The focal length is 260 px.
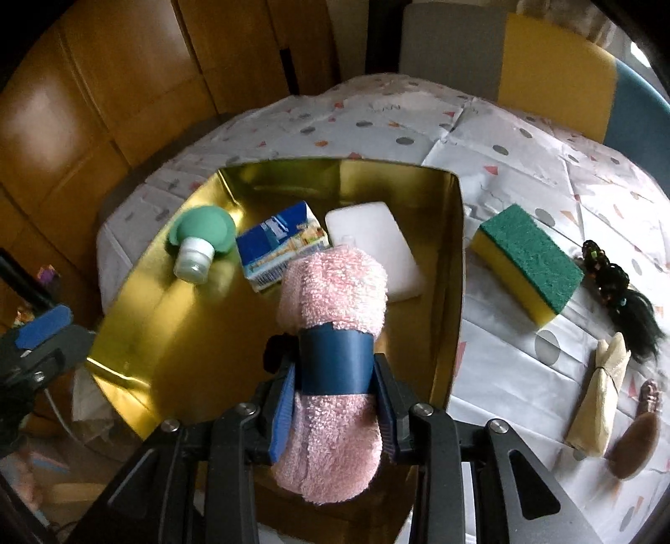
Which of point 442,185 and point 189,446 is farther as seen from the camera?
point 442,185

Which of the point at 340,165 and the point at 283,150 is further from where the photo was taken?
the point at 283,150

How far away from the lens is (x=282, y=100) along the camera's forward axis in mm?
554

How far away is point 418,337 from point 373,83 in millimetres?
742

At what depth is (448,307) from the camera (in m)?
0.159

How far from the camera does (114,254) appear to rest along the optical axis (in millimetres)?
319

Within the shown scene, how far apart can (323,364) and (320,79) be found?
55.24 inches

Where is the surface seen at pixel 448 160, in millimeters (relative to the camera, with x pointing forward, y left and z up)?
(289, -155, 177)

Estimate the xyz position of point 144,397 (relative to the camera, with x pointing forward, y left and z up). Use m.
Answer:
(0.184, 0.182, -0.101)

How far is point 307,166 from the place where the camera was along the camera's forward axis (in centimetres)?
24.9

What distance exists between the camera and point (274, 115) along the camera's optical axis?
486 millimetres

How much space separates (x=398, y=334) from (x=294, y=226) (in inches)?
4.74

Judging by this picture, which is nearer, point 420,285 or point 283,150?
point 420,285

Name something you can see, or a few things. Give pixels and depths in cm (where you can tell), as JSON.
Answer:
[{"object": "rolled pink towel", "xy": [335, 288], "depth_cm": 11.2}, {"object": "gold tray", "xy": [454, 268]}, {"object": "green squeeze bottle", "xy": [201, 238], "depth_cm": 22.7}, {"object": "patterned tablecloth", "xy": [502, 159], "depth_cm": 29.5}, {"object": "green-and-yellow sponge", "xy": [527, 263], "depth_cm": 16.2}, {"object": "blue tissue pack", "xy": [280, 242], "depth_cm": 20.3}]

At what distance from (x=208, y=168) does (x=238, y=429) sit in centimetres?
46.7

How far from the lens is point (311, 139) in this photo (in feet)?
1.213

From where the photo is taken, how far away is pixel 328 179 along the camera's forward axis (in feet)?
0.833

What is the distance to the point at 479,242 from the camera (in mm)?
191
